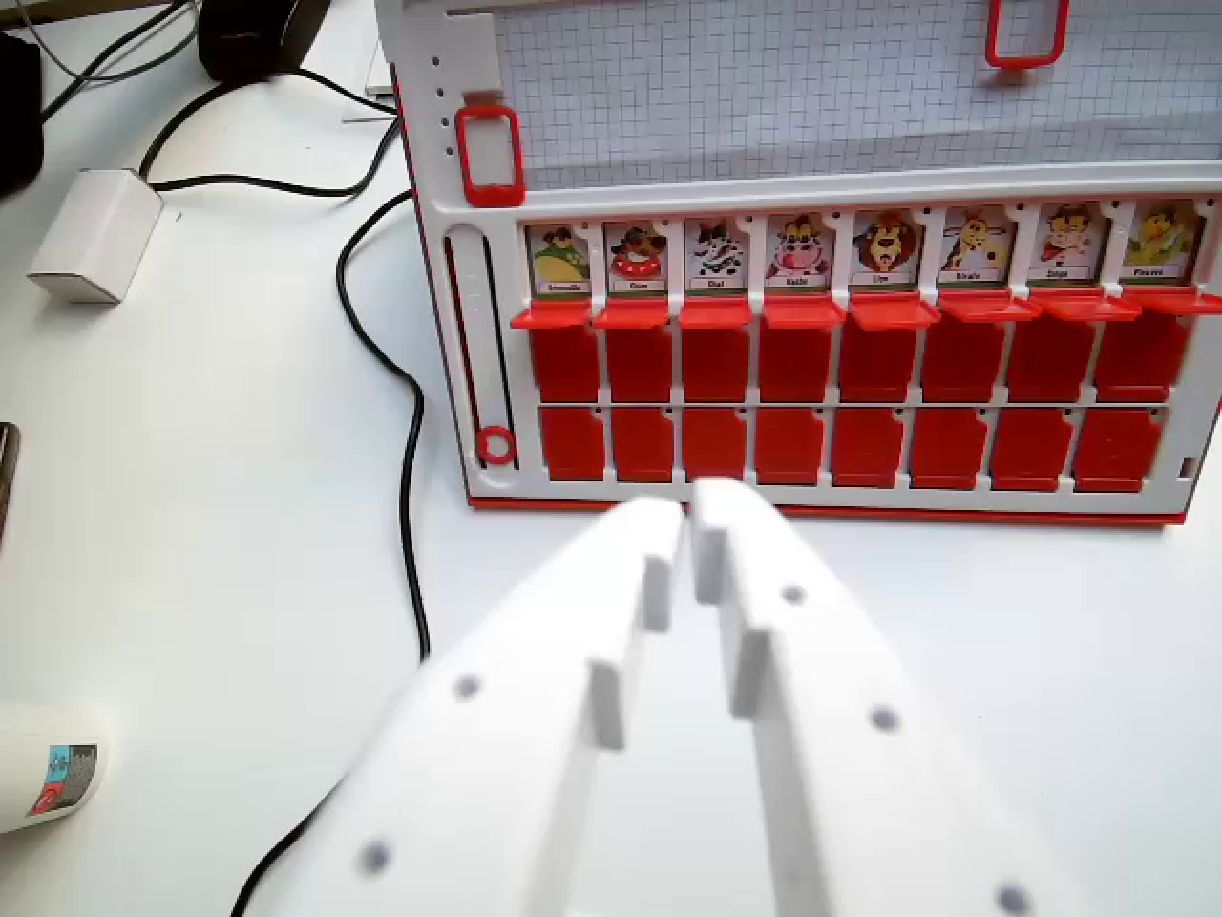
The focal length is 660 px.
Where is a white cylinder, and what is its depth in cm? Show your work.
Position in the image: (42, 768)
Edge pixels: (55, 703), (55, 820)
Size in pixels = 820 - 703 = 117 px
True size ≈ 4.7 cm
Distance = focal length × true size / size in pixels = 660 × 4.7 / 117 = 26.5 cm
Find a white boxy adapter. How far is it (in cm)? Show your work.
Position in the image: (90, 234)
Edge pixels: (67, 301), (132, 171)
Size in pixels = √((132 - 67)² + (301 - 171)²) = 145 px
True size ≈ 9.1 cm
Distance = focal length × true size / size in pixels = 660 × 9.1 / 145 = 41.4 cm
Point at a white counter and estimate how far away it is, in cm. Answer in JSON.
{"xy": [210, 516], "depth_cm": 33.2}
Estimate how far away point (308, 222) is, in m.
0.415
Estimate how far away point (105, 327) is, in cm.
40.0
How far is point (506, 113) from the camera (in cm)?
24.1
